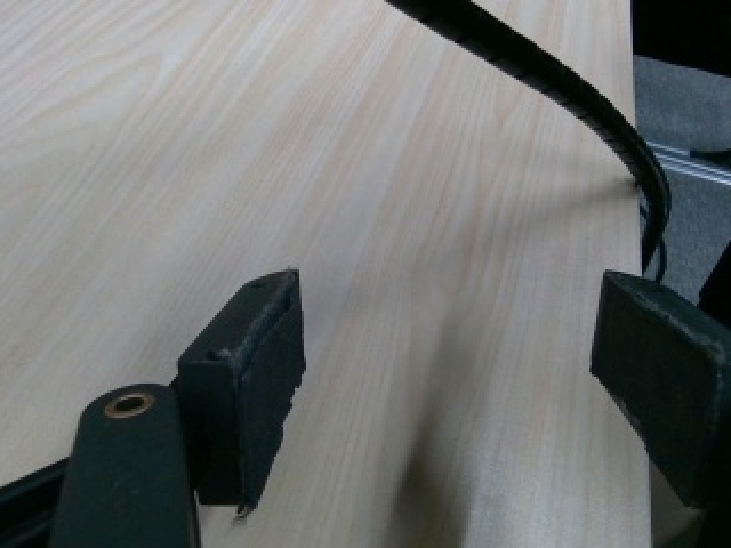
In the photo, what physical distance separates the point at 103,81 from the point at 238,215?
106 millimetres

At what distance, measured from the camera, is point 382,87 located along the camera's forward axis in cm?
24.4

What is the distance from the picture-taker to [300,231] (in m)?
0.190

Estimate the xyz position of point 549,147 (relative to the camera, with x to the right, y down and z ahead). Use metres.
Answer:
(0.086, -0.059, 0.225)

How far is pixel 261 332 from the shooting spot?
0.081 metres

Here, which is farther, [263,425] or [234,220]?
[234,220]

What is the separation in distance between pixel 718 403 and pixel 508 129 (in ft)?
0.617

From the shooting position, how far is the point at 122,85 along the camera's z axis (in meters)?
0.235

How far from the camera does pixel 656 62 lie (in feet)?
4.908

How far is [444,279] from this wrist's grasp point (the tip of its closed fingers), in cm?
6.8

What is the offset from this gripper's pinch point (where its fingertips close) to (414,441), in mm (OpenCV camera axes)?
(-4, 42, 34)

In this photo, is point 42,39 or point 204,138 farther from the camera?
point 42,39

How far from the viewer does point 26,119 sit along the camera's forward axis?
0.716 feet

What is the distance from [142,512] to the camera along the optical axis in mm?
52

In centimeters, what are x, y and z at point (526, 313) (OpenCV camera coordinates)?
(5.8, 1.4, 17.3)

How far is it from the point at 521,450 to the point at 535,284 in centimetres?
6.3

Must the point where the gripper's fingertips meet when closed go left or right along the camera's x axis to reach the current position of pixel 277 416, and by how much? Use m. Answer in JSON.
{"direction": "left", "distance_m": 0.034}

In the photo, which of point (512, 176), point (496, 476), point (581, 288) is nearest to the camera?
point (496, 476)

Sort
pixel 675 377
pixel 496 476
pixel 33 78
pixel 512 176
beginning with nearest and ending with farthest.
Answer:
pixel 675 377 < pixel 496 476 < pixel 512 176 < pixel 33 78

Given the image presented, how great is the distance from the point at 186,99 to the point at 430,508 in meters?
0.199

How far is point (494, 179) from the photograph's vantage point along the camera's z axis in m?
0.211

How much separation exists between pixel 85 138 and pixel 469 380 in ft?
0.600

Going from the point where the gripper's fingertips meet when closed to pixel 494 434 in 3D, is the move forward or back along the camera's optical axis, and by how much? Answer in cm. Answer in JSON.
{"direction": "forward", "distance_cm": 3.5}

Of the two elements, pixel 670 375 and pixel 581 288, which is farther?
pixel 581 288

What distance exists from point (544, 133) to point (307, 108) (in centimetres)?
11.3

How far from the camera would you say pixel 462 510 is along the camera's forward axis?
13.5 centimetres

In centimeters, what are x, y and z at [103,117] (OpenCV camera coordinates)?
(-11.2, -6.7, 22.2)
